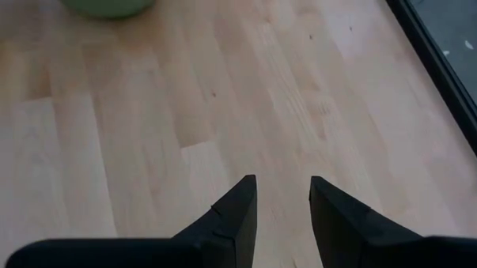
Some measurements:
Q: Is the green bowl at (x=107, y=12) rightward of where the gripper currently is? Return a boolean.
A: False
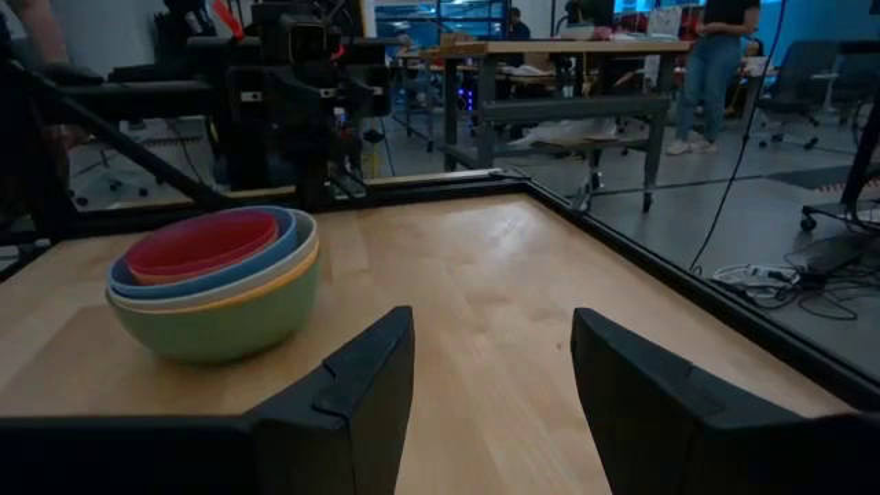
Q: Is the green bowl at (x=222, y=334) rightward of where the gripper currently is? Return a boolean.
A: False
